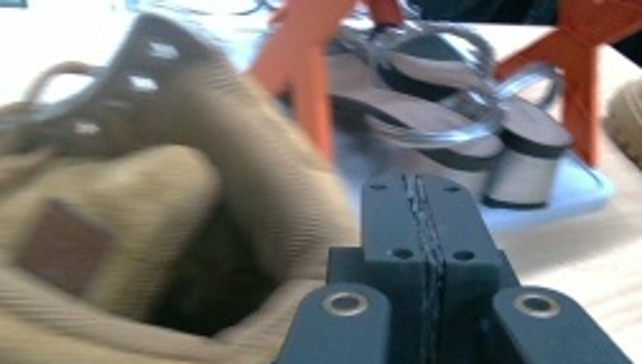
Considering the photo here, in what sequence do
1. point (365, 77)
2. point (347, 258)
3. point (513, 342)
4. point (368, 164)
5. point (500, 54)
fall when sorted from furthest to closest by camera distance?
point (500, 54), point (365, 77), point (368, 164), point (347, 258), point (513, 342)

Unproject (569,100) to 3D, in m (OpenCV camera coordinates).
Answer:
(0.198, -0.065, 0.428)

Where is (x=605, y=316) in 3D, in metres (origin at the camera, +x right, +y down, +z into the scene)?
(0.170, 0.081, 0.311)

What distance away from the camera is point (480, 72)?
44.4cm

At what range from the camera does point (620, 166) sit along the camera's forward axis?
455 millimetres

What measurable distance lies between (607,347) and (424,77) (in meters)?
0.388

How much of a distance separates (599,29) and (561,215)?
0.142 metres

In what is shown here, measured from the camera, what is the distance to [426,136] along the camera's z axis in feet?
0.955

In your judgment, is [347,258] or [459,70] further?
[459,70]

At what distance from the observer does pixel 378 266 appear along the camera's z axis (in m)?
0.084

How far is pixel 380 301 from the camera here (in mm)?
76

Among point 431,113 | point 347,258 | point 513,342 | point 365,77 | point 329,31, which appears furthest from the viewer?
point 365,77

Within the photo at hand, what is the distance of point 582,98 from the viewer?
0.419 meters

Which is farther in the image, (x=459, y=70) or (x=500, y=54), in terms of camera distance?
(x=500, y=54)

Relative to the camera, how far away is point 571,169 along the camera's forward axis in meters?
0.417

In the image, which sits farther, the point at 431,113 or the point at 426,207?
the point at 431,113

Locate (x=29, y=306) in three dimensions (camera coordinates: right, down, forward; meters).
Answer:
(-0.067, 0.029, 0.131)

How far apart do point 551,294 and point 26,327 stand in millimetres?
113

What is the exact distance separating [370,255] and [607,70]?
645mm

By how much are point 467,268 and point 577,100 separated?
0.393 metres

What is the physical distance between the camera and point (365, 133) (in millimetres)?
392

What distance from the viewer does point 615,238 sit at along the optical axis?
0.374m
